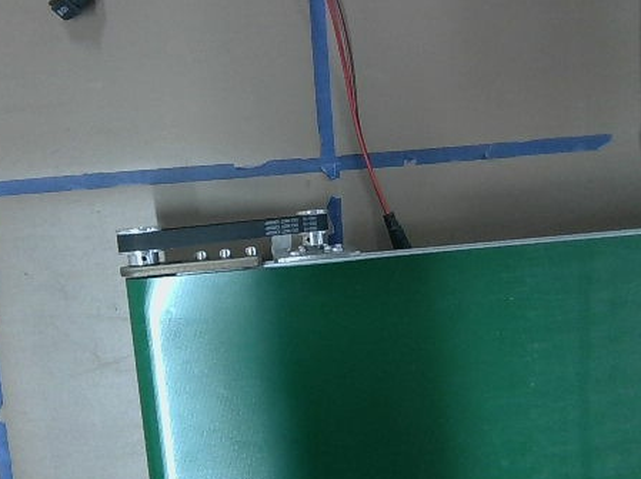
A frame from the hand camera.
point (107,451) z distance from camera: 443 mm.
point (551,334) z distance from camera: 382 mm.
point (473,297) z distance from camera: 377 mm.
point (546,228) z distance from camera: 450 mm.
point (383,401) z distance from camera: 378 mm.
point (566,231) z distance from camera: 451 mm.
